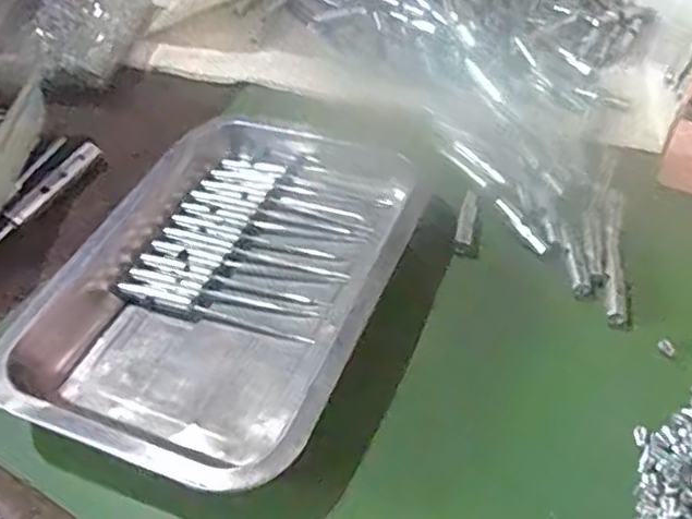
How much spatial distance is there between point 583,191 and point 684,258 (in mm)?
78

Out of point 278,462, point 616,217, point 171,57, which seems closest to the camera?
point 278,462

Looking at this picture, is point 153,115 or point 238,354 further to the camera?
point 153,115

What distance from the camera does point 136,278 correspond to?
443mm

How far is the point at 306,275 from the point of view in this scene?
0.442m

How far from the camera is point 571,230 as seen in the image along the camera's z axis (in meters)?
0.433

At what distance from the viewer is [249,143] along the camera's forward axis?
0.510m

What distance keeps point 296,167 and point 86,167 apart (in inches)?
6.60

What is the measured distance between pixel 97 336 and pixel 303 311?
12.5 cm

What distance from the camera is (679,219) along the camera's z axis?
0.431 meters

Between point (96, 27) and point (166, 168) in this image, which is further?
point (96, 27)

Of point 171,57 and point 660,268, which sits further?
point 171,57

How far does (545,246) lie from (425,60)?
0.672 feet

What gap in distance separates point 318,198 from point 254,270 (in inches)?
2.88

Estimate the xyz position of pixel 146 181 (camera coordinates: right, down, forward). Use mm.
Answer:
(-136, -53, 477)

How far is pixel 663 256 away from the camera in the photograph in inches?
16.45

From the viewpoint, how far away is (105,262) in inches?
17.62

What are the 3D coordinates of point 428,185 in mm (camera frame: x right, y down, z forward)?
(53, -47, 441)

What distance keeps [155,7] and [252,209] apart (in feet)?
1.078

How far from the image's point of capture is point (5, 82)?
22.97 inches

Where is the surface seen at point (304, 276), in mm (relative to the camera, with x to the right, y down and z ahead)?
(-26, 11, 442)

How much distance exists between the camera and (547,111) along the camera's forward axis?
51.4cm

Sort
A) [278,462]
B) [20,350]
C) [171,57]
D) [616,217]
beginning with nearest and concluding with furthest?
[278,462] → [20,350] → [616,217] → [171,57]
